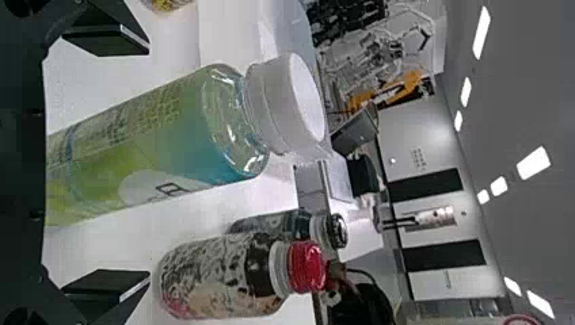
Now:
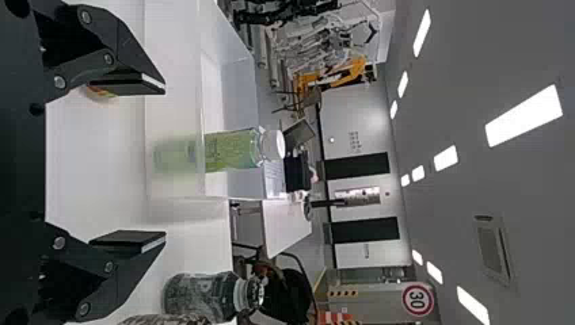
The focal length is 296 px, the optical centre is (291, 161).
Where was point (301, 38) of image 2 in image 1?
[350, 58]
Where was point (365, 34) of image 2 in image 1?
[418, 41]
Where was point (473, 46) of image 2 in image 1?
[551, 31]
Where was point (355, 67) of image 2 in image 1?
[410, 81]
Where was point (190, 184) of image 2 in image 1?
hidden
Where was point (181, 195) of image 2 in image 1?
hidden
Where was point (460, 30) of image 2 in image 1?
[529, 18]
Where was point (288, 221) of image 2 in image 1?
[357, 228]
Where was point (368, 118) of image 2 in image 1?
[430, 133]
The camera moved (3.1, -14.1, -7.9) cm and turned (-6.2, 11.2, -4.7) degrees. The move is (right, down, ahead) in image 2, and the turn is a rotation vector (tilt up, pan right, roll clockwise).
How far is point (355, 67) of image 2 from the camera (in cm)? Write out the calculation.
Same point in image 1: (410, 81)
Lens distortion: small
With the camera's turn undone = (410, 81) rotated by (6.2, -11.2, 4.7) degrees = (357, 59)
Disparity in y = 59 - 67 = -8 px, too small to triangulate
Depth by eye ≈ 629.0 cm
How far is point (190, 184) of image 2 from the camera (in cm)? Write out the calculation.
Same point in image 1: hidden, so can't triangulate
Depth by eye ≈ 37.9 cm
